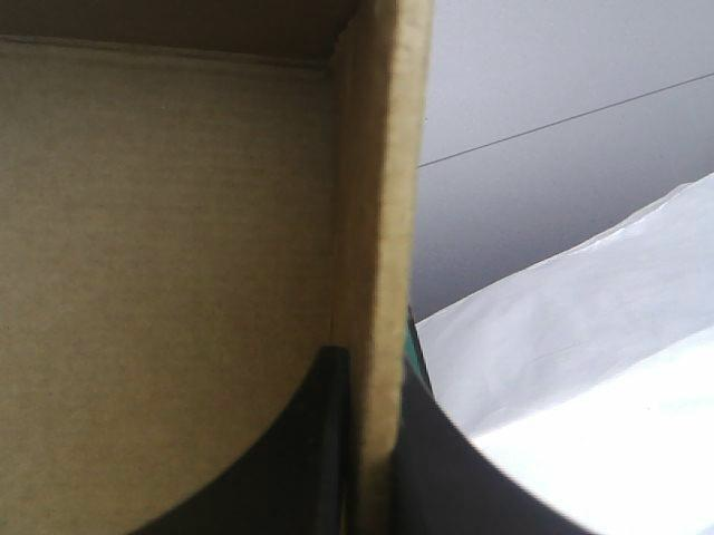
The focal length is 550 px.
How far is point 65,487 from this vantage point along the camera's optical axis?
0.157 m

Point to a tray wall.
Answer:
[379,222]

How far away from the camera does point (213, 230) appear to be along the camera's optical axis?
6.03 inches

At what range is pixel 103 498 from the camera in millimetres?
158

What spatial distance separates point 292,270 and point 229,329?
24 mm

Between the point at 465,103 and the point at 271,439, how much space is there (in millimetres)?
432

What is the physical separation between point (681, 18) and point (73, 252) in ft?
1.809

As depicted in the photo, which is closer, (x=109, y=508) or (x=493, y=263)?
(x=109, y=508)

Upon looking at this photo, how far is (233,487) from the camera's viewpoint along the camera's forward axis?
6.8 cm

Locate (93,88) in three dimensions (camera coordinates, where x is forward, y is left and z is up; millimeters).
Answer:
(148, 70, 41)

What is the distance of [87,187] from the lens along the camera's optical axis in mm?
150

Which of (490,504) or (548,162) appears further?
(548,162)

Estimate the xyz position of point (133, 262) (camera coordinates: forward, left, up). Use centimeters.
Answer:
(15.3, 6.1, -0.6)

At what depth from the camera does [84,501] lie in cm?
15.8

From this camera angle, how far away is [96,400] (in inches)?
6.13

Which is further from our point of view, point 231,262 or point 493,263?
point 493,263

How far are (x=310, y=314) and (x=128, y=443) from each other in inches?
2.47

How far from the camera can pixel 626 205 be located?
0.515 metres
